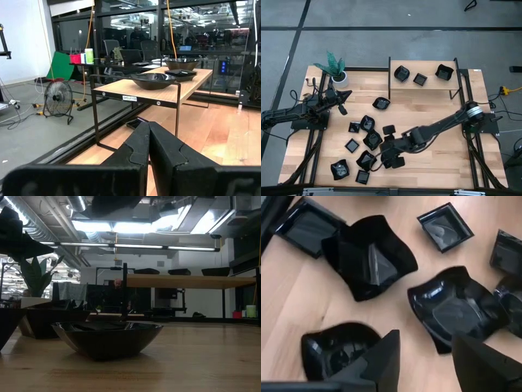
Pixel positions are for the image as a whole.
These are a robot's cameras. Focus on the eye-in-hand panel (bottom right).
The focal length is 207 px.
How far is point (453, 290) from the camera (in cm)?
25.1
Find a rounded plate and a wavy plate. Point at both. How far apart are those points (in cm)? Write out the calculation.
Rounded plate: pixel (334, 349), depth ≈ 22.7 cm
Wavy plate: pixel (459, 314), depth ≈ 24.4 cm
Gap across the image ≈ 14.7 cm
Depth gap = 24.4 - 22.7 = 1.7 cm
Total distance = sqrt(gap across the image^2 + depth gap^2) = sqrt(14.7^2 + 1.7^2) = 14.8 cm
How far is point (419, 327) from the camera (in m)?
0.267
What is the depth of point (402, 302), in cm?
27.0
